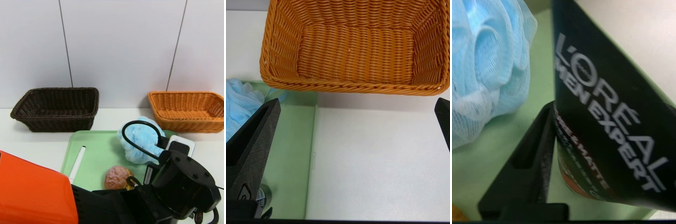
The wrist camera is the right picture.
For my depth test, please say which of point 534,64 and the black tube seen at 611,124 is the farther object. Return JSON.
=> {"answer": "point 534,64"}
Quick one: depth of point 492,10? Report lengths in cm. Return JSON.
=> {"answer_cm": 11.4}
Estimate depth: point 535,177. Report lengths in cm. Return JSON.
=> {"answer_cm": 7.5}
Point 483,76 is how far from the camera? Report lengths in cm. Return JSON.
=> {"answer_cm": 11.6}
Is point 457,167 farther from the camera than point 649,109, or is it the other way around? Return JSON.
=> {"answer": "point 457,167"}
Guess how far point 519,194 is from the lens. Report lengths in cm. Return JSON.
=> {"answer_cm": 6.7}
